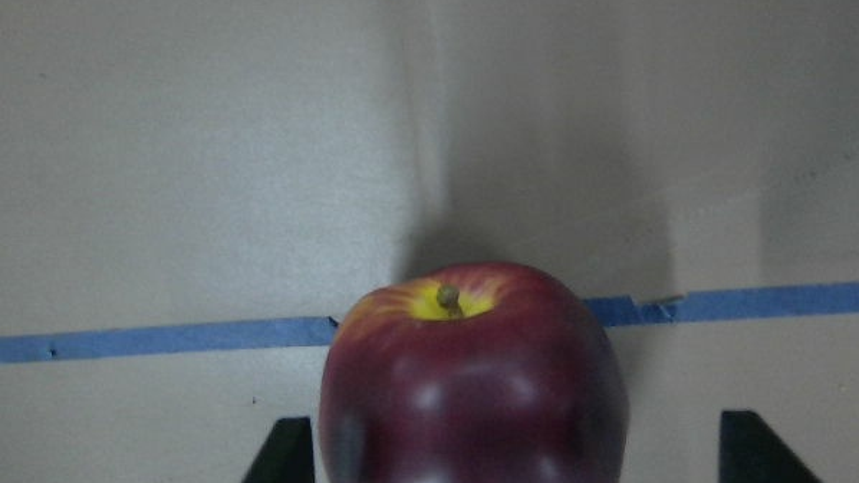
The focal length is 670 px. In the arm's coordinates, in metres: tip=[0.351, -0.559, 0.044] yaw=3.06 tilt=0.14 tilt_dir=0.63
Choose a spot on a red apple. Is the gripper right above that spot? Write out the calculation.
Red apple: at (474, 411)
Spot straight below the gripper: (511, 429)
Error right in the picture ~ -0.007 m
Error up in the picture ~ 0.013 m
Picture right, in the arm's axes = (cos(yaw), sin(yaw)) = (cos(3.06), sin(3.06)) = (-0.997, 0.082)
Picture up, in the arm's axes = (-sin(yaw), cos(yaw)) = (-0.082, -0.997)
Move = error right * picture right + error up * picture up = -0.007 * (-0.997, 0.082) + 0.013 * (-0.082, -0.997) = (0.006, -0.014) m
New position = tip + move = (0.351, -0.559) + (0.006, -0.014) = (0.357, -0.573) m
Distance to move = sqrt(0.006**2 + (-0.014)**2) = 0.015 m
Lined up (within 0.02 m)? 0.015 < 0.02, so yes
